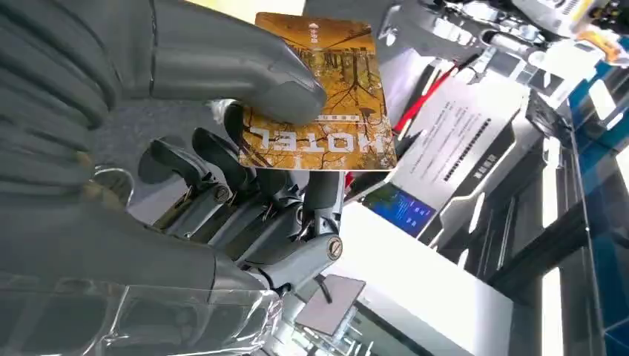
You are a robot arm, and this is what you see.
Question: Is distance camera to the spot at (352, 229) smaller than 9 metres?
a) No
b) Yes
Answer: b) Yes

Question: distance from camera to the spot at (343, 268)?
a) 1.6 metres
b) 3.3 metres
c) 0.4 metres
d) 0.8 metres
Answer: b) 3.3 metres

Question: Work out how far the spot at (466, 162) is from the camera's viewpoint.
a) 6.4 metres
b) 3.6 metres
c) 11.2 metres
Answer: a) 6.4 metres

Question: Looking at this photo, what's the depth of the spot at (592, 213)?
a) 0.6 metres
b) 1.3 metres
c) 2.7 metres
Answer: c) 2.7 metres

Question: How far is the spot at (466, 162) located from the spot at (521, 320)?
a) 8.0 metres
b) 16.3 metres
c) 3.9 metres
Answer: c) 3.9 metres

